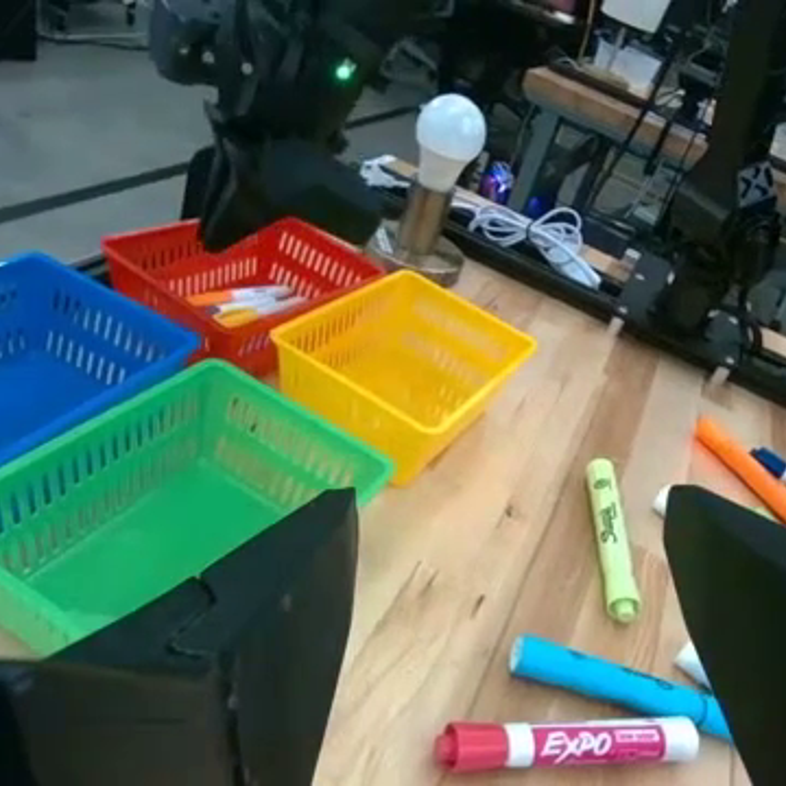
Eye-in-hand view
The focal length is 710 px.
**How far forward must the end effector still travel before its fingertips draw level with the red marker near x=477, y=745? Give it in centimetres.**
12.0 centimetres

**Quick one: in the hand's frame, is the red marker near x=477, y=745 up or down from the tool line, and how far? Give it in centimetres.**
down 17.0 centimetres

